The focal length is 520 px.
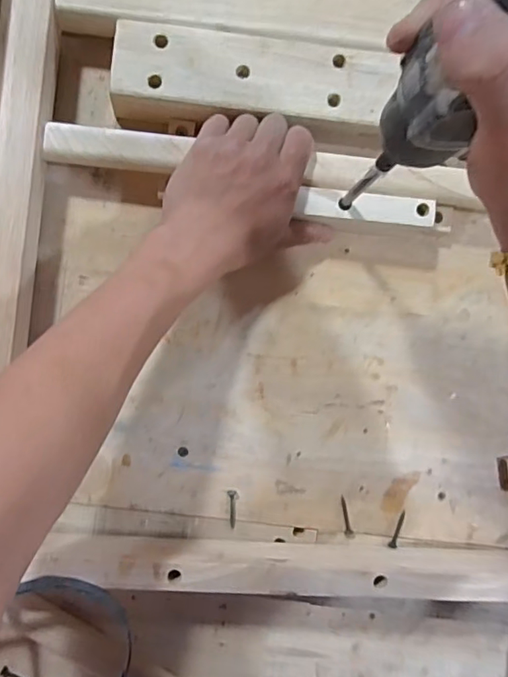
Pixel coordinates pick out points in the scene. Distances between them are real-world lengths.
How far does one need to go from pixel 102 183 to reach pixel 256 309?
6.18 inches

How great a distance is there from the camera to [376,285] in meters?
0.430

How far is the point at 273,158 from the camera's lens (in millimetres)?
357

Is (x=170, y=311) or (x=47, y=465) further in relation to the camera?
(x=170, y=311)

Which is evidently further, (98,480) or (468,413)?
(468,413)

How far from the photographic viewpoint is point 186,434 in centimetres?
40.2

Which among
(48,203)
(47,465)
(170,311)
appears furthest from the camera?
(48,203)

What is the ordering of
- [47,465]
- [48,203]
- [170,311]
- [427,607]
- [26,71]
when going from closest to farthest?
[47,465] < [170,311] < [26,71] < [48,203] < [427,607]

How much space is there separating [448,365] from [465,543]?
0.141 meters

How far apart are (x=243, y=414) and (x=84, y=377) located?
178mm

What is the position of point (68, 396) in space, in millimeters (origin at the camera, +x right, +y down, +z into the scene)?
(-90, 28, 244)

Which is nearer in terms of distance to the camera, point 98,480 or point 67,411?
point 67,411

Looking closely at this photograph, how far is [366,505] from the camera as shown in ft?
1.387

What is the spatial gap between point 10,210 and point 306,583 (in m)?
0.327

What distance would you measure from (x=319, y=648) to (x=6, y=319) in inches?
13.96

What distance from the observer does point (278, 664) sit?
1.393ft

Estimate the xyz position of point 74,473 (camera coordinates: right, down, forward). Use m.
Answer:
(-0.090, 0.068, 0.253)

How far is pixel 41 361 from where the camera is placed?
0.801 ft

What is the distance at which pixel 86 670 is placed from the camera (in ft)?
1.286

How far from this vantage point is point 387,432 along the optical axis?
0.428 metres

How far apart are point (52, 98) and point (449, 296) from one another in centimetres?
34.5

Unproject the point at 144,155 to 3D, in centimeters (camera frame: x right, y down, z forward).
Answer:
(-7.9, -13.1, 36.5)

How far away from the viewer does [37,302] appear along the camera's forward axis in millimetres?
382
